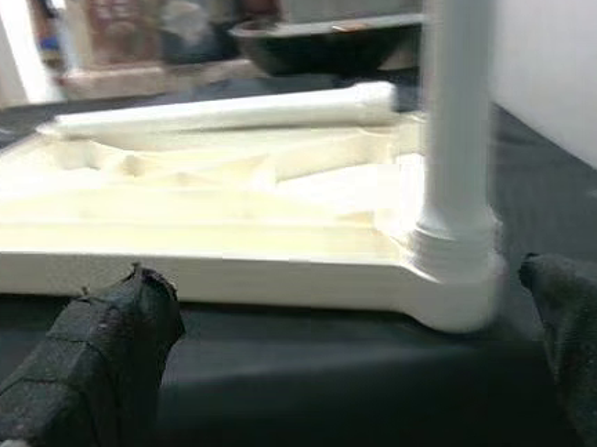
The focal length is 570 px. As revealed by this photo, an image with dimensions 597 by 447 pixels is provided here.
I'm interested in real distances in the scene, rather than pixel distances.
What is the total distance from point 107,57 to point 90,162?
0.820 meters

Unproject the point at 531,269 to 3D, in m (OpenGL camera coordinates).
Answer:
(0.045, -0.009, -0.106)

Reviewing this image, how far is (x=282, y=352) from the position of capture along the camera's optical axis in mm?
315

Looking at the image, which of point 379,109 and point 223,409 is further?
point 379,109

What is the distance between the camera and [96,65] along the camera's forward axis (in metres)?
1.370

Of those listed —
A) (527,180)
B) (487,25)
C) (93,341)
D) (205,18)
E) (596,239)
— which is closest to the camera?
(93,341)

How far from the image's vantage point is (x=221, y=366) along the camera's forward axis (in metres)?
0.309

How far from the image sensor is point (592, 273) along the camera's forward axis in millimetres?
88

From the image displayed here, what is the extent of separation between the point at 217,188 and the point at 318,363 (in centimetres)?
24.0

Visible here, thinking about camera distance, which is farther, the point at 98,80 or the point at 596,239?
the point at 98,80

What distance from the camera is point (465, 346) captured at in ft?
1.005

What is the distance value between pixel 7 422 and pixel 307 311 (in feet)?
0.957

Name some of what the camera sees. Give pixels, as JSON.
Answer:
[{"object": "loose leg", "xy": [230, 109]}]

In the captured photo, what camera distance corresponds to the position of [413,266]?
0.321 m

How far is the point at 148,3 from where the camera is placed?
1.306 metres

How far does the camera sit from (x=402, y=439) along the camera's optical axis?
304 millimetres

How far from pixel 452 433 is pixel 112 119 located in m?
0.510

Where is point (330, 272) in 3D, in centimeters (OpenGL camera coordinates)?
(2.0, -3.0, -33.8)
